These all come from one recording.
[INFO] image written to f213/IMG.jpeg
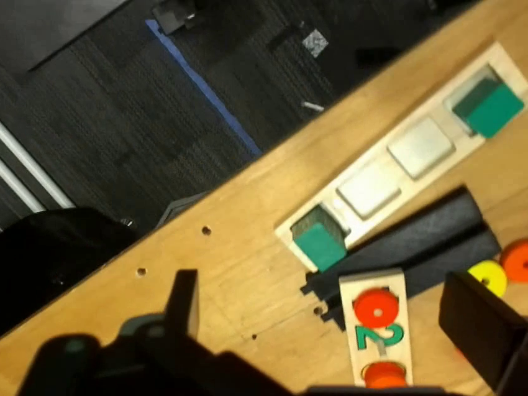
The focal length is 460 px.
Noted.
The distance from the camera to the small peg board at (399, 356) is 41.6 cm.
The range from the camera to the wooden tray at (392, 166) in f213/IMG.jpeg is 36.4 cm.
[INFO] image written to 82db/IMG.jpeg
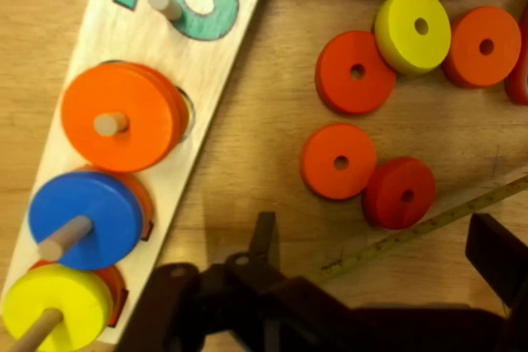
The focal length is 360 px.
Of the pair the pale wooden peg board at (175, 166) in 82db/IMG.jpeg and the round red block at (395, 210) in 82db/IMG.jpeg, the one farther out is the round red block.
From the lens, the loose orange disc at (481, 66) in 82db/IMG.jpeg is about 16.8 cm away.
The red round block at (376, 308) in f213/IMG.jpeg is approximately 3.7 cm in width.
